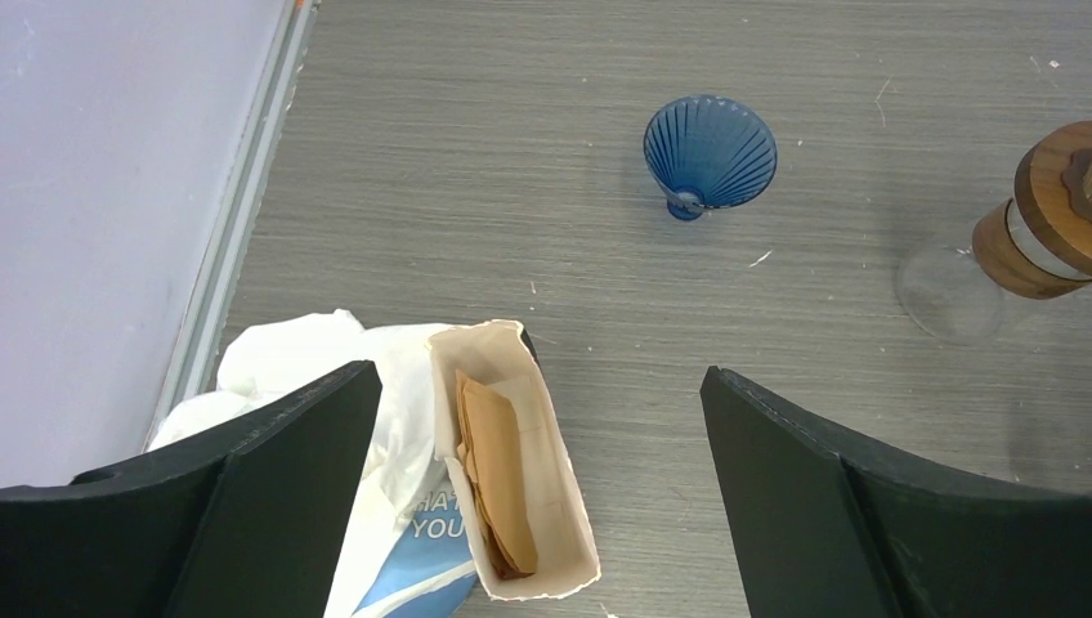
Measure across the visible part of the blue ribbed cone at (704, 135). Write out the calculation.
Actual size: about 8.5 cm
Endpoints: (692, 97), (728, 206)
Apparent size = sqrt((728 - 692)^2 + (206 - 97)^2) = 115 px
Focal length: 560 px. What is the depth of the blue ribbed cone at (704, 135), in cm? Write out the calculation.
Distance from the camera = focal length * actual size / apparent size = 560 * 8.5 / 115 = 41.4 cm
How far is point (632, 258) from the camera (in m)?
0.453
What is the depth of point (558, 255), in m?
0.455
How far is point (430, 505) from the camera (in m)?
0.350
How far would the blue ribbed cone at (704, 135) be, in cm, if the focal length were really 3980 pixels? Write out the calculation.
Distance from the camera = focal length * actual size / apparent size = 3980 * 8.5 / 115 = 294.2 cm
